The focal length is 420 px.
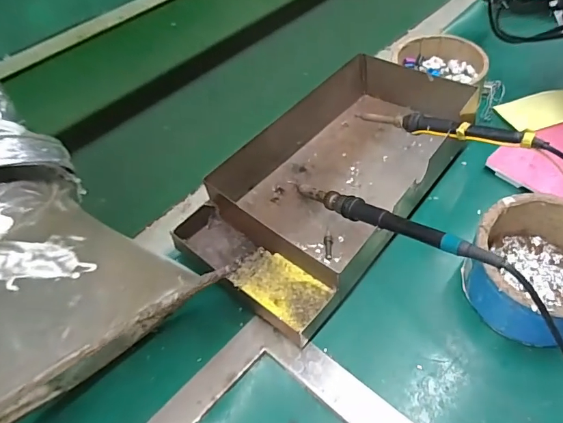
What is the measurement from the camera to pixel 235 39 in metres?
0.694

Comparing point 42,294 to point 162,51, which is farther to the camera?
point 162,51

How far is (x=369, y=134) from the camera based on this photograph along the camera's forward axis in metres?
0.510

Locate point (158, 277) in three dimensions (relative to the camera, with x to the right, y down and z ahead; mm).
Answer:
(-71, 40, 265)

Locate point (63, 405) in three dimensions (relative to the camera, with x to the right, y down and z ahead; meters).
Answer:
(-0.173, 0.160, 0.372)

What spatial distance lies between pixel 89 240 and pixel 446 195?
0.347 metres

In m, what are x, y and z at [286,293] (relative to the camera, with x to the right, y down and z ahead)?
(0.007, 0.072, 0.369)

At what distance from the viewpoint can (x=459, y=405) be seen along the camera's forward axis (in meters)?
0.313

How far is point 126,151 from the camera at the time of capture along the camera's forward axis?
56.3cm

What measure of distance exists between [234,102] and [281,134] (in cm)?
18.0

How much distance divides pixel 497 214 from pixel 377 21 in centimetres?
46.5

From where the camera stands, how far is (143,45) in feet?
2.489

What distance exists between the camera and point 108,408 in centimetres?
36.7

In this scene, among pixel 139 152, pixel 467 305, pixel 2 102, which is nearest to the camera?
pixel 2 102

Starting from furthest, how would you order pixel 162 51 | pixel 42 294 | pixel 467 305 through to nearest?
pixel 162 51
pixel 467 305
pixel 42 294

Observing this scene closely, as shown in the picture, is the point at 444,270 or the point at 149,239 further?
the point at 149,239

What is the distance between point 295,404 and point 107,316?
0.180 metres

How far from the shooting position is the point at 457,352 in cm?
33.9

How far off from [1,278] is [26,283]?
0.011 m

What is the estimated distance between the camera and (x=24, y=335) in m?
0.218

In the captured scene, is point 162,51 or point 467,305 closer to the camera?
point 467,305

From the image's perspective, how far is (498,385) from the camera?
31.7 centimetres
